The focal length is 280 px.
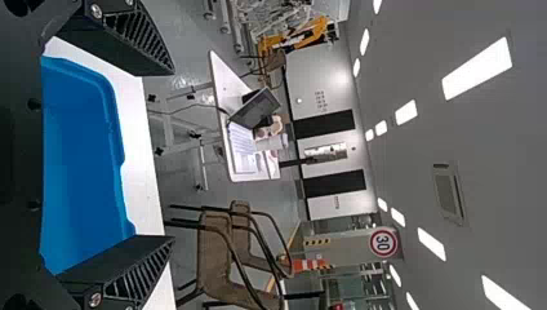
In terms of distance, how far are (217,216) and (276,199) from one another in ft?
14.29

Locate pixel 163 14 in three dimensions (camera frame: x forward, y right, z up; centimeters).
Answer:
(236.2, -97.4, 117.8)

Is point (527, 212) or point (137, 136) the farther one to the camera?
point (527, 212)

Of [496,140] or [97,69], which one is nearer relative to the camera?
[97,69]

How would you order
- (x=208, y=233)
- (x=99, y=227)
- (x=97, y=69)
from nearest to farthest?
(x=99, y=227)
(x=97, y=69)
(x=208, y=233)

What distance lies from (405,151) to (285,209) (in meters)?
3.01

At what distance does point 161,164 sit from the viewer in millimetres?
1935

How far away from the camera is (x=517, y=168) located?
2494 millimetres

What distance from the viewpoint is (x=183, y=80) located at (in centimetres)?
253.2

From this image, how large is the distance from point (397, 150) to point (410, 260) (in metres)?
2.72

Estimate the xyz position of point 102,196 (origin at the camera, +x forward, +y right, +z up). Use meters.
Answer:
(0.370, -0.233, -0.058)

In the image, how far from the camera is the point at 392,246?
461.6 cm

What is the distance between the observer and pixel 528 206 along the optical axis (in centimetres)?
245.1

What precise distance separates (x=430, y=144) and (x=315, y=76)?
4782 millimetres

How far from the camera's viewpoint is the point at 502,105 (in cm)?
256.3

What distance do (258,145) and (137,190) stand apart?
1227mm

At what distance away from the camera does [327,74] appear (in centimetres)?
843.9

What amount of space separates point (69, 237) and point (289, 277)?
164.2cm

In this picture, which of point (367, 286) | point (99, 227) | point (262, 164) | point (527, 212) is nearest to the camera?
point (99, 227)

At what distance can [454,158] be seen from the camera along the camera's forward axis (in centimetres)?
367.0

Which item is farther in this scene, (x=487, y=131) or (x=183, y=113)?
(x=487, y=131)

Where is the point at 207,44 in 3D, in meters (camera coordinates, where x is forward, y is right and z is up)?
(3.284, -0.833, 1.283)

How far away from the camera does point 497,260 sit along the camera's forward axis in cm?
307.0
